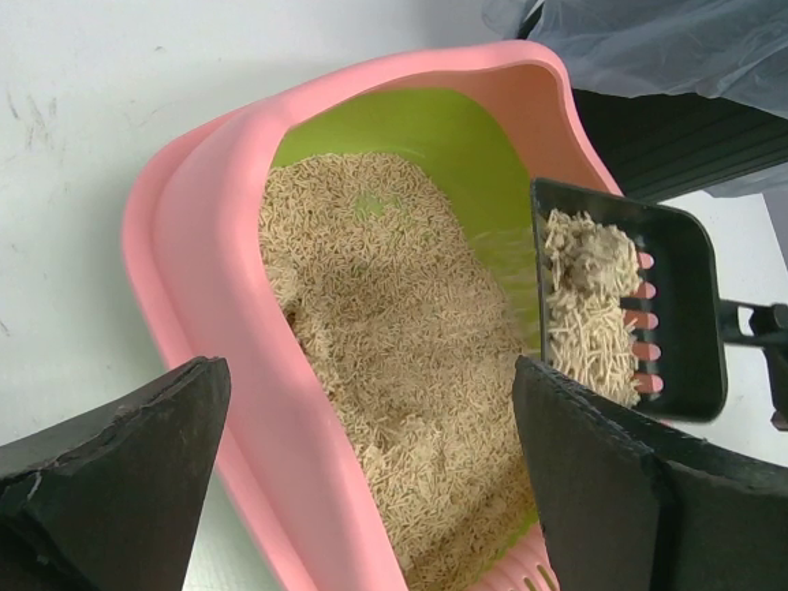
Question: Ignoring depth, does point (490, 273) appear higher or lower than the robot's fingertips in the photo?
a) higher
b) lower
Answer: a

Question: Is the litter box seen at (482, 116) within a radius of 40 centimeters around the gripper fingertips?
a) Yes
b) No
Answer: a

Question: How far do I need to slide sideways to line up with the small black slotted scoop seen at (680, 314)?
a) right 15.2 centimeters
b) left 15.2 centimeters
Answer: a

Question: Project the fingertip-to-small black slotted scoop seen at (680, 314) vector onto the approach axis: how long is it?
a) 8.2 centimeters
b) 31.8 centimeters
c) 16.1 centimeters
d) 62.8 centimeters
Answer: a

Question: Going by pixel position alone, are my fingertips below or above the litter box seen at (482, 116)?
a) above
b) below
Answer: b

